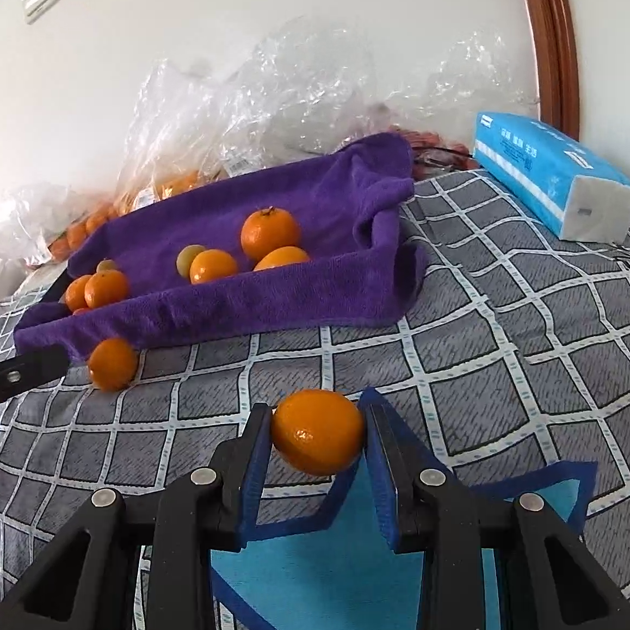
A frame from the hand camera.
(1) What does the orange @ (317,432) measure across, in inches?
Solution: Looks like 1.2 inches.
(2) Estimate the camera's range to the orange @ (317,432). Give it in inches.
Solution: About 4.0 inches.
